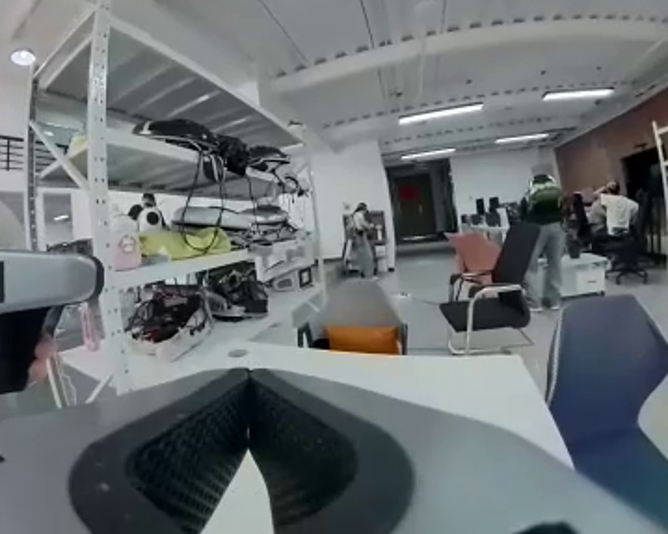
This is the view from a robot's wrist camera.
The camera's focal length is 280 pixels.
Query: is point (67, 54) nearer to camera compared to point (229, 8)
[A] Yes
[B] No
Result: [A] Yes
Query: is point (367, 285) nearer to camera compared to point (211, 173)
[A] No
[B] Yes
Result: [A] No
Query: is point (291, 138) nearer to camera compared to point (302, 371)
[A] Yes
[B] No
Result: [B] No
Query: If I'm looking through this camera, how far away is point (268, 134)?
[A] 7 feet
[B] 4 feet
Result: [A] 7 feet
